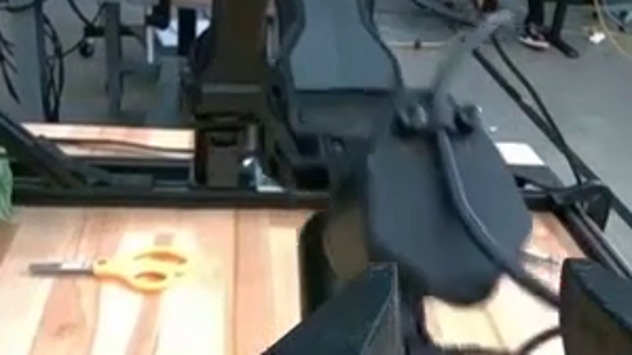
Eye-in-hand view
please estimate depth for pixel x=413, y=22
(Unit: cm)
about 460.7 centimetres
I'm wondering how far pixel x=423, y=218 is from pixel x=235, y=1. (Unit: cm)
about 37.6 centimetres
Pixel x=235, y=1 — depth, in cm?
about 56.4 centimetres
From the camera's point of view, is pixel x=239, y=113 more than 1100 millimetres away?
no
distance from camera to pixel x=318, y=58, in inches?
about 13.1 inches
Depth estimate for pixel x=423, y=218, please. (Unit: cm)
about 23.5 centimetres
